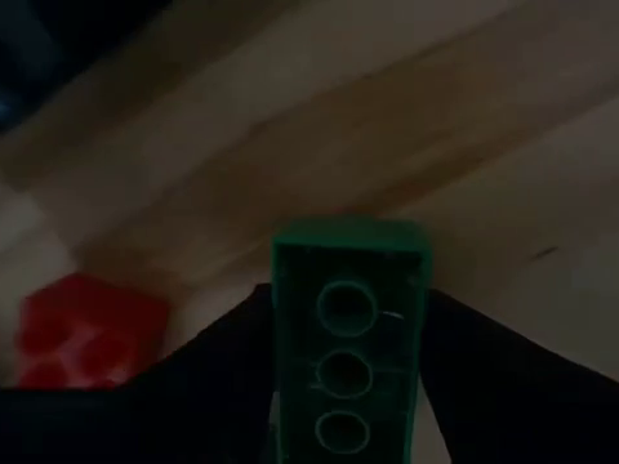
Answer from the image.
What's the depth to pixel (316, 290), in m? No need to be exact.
About 0.09m from the camera.
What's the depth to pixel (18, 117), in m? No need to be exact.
About 0.11m from the camera.
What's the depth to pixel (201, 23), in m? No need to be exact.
About 0.10m from the camera.
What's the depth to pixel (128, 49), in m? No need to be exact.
About 0.10m from the camera.
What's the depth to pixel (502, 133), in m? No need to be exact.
About 0.09m from the camera.
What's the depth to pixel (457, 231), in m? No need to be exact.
About 0.10m from the camera.
